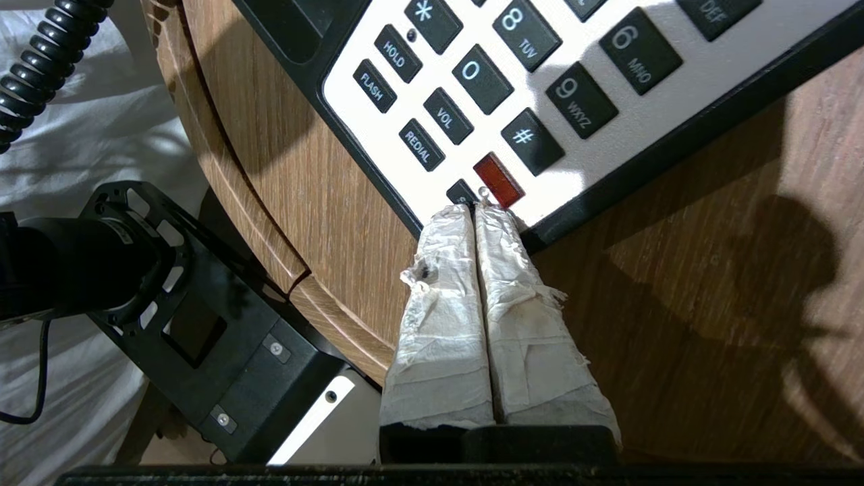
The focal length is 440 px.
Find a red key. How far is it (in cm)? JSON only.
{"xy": [498, 180], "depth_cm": 11.8}
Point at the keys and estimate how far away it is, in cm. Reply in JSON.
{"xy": [484, 81], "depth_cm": 10.9}
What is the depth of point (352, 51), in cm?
12.8
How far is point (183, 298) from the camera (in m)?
0.42
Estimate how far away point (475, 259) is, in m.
0.10
